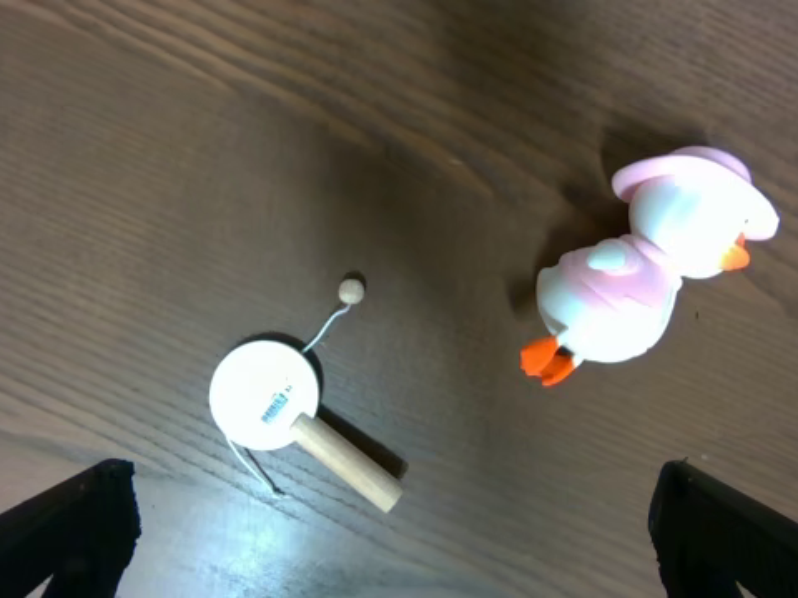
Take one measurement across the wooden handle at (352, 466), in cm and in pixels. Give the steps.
Actual size: about 5.9 cm
Edge pixels: (295, 420), (396, 501)
Size in pixels = sqrt((396 - 295)^2 + (501 - 420)^2) = 129 px
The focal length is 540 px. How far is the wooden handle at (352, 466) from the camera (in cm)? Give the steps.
Depth = focal length * actual size / size in pixels = 540 * 5.9 / 129 = 24.7 cm
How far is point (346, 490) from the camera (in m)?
0.260
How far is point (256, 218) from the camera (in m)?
0.260
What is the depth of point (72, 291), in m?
0.254
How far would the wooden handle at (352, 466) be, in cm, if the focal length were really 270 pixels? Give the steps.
Depth = focal length * actual size / size in pixels = 270 * 5.9 / 129 = 12.3 cm
